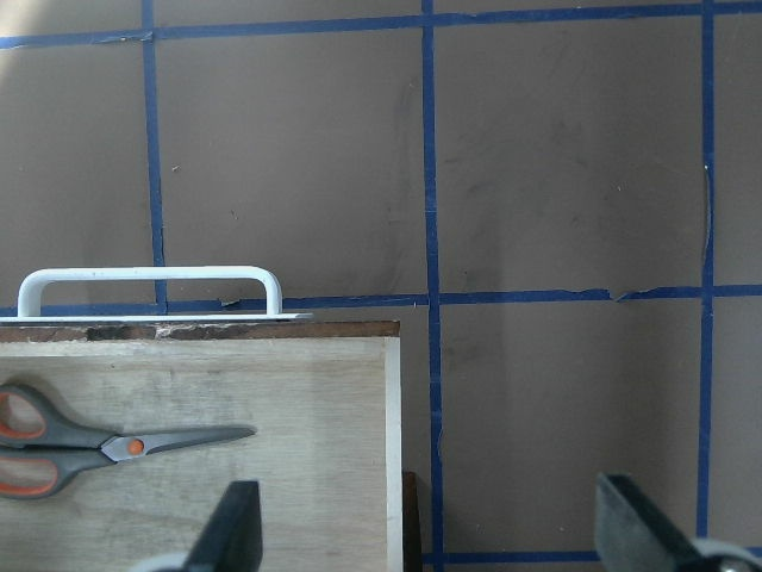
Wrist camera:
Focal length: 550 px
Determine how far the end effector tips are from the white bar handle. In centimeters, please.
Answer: 30.3
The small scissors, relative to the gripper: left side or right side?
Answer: left
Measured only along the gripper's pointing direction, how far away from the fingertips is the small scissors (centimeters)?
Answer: 20.3
